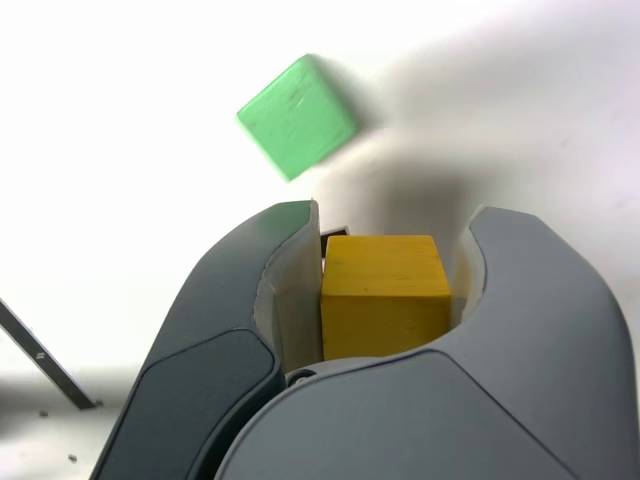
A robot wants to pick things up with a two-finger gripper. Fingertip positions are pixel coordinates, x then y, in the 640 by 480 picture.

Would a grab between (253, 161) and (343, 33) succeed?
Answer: Yes

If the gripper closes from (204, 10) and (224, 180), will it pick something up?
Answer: No

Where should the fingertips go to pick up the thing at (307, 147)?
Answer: [[258, 164], [357, 53]]

